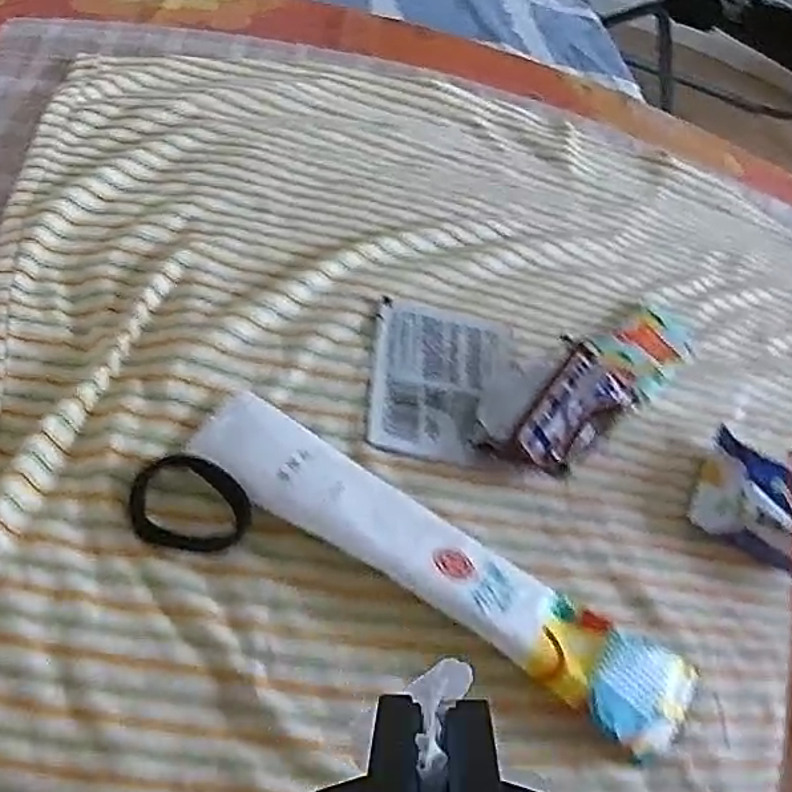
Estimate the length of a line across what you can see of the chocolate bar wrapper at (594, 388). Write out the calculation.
True size ≈ 3.6 cm
Endpoints: (565, 355), (621, 418)
Apparent size = sqrt((621 - 565)^2 + (418 - 355)^2) = 84 px
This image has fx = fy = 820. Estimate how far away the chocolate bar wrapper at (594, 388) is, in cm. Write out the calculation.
Distance = focal length * true size / apparent size = 820 * 3.6 / 84 = 35.1 cm
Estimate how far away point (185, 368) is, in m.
0.293
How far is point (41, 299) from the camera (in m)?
0.296
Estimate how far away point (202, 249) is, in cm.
33.1
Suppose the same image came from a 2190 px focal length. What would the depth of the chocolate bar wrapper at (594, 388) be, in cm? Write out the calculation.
Distance = focal length * true size / apparent size = 2190 * 3.6 / 84 = 93.9 cm
